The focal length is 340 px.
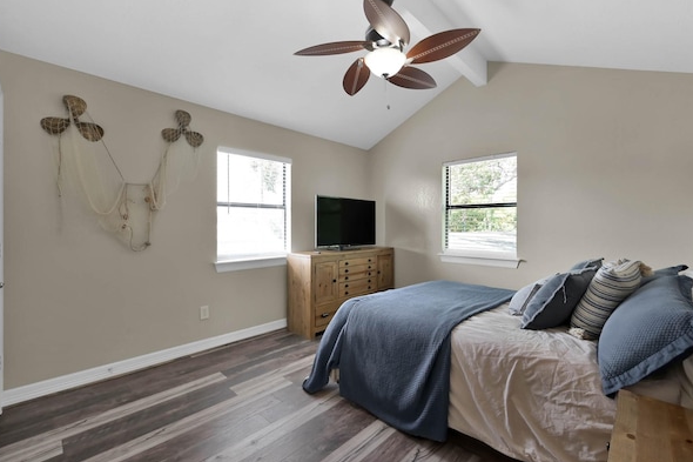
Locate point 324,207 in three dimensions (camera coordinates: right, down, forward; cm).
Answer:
(-26, -29, 408)

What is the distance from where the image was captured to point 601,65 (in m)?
2.93

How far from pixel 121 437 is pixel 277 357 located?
4.31 feet

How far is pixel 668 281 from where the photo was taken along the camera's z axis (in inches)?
63.9

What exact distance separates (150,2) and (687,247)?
175 inches

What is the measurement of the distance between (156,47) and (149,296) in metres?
2.03

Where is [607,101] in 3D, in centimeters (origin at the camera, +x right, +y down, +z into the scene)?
(239, -118, 297)

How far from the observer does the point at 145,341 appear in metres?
2.99

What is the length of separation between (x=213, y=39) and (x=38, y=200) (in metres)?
1.73

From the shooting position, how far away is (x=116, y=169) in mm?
2816

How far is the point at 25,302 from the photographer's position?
2460 millimetres

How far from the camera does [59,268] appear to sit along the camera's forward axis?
258cm

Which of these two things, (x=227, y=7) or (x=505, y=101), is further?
(x=505, y=101)

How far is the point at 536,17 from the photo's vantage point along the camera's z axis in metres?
2.46

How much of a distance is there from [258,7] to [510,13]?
73.9 inches

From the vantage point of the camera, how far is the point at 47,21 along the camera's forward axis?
2231mm

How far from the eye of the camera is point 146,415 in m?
2.25

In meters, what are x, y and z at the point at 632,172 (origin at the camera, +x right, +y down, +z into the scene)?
(2.54, -0.52, 2.88)

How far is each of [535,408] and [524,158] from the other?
8.87ft

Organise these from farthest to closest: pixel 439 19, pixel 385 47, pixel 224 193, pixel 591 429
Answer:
pixel 224 193
pixel 439 19
pixel 385 47
pixel 591 429

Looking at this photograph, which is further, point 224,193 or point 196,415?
point 224,193

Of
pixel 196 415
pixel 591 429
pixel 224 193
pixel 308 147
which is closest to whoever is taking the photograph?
pixel 591 429

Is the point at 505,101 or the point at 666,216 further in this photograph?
the point at 505,101
